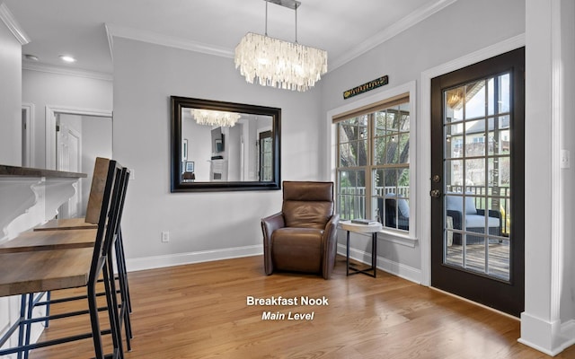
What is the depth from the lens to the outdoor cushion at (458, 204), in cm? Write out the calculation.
Edge pixels: (446, 203), (475, 205)
Real size across the line of sight ≈ 25.0 cm
Apparent size = √((475 − 446)² + (205 − 203)²) = 29 px
Focal length ≈ 310 px
Distance from the camera = focal length × real size / apparent size = 310 × 25.0 / 29 = 267.2 cm
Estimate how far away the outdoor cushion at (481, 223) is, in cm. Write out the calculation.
Edge pixels: (465, 221), (499, 221)
Real size across the line of sight ≈ 27.9 cm
Apparent size = 499 − 465 = 34 px
Distance from the camera = focal length × real size / apparent size = 310 × 27.9 / 34 = 254.4 cm
